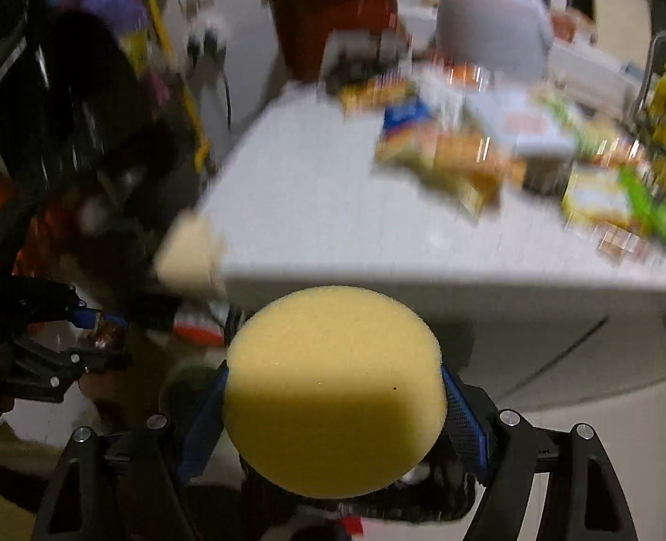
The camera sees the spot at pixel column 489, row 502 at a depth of 0.04 m.
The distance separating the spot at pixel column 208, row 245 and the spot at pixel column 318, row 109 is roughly 0.24 m.
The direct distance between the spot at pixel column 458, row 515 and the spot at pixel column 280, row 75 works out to 0.95 m.
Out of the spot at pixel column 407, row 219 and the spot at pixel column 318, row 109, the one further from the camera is the spot at pixel column 318, row 109.
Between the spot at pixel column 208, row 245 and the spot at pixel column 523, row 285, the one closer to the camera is the spot at pixel column 523, row 285.
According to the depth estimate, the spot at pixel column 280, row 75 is 0.56 m from the camera.
